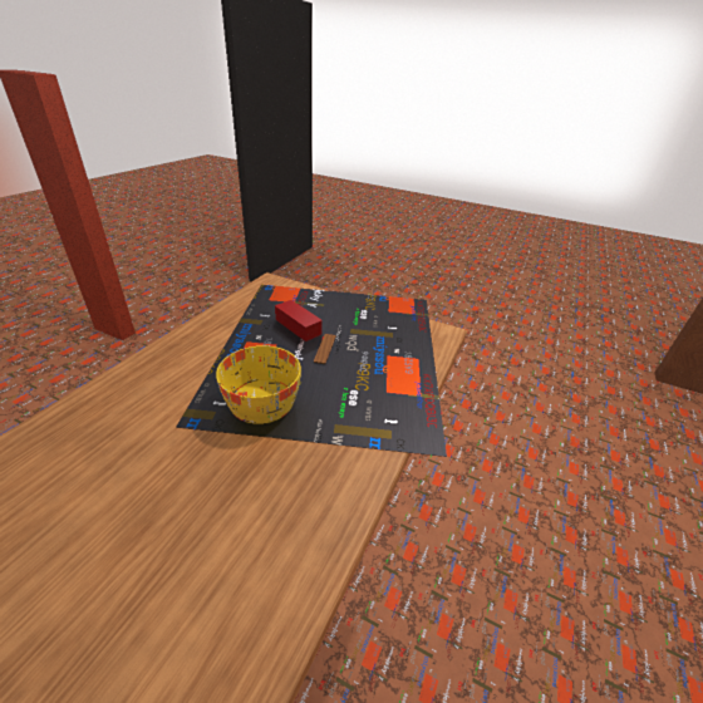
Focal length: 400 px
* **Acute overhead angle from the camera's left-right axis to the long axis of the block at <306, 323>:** 47 deg
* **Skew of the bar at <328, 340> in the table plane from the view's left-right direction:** 80 deg
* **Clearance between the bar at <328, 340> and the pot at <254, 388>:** 3.0 inches
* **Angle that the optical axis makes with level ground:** 36 deg
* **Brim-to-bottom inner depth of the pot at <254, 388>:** 2.5 inches
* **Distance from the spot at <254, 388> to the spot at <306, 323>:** 7.0 inches
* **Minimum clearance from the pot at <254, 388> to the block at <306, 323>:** 4.7 inches
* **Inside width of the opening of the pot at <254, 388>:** 4.8 inches
